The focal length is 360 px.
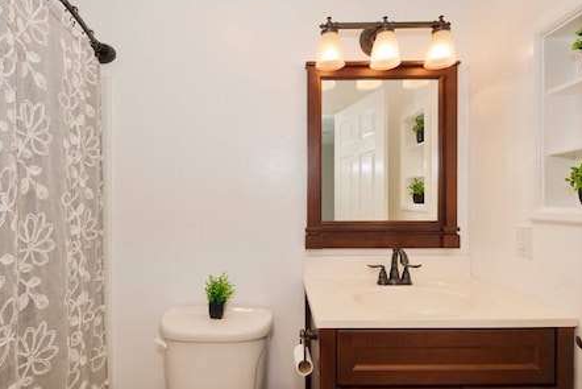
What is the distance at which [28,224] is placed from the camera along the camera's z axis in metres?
1.03

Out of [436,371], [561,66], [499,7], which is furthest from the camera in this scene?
[499,7]

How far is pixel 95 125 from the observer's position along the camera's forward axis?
148cm

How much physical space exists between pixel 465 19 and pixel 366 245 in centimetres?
109

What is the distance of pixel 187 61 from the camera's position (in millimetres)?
1592

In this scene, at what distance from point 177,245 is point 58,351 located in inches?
22.8

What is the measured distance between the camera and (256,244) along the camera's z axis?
62.2 inches

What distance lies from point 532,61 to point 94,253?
172 centimetres

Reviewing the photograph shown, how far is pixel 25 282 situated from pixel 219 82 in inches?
41.0

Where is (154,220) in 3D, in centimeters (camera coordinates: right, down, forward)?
(-60, 12, 158)

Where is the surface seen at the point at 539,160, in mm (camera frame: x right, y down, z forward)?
(785, -107, 1129)

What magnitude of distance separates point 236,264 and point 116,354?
67 cm

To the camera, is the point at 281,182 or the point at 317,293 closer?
the point at 317,293

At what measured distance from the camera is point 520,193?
1.22 metres

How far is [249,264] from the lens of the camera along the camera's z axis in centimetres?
158

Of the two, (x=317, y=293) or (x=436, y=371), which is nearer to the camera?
(x=436, y=371)

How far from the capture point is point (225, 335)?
1.34 m

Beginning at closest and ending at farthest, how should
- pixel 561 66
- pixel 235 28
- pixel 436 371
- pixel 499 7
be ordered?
1. pixel 436 371
2. pixel 561 66
3. pixel 499 7
4. pixel 235 28

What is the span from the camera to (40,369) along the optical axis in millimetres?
1053

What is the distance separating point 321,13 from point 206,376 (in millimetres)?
1585

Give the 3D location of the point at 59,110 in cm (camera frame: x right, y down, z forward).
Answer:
(-76, -28, 119)

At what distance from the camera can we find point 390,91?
1.56 metres

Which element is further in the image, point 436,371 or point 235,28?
point 235,28
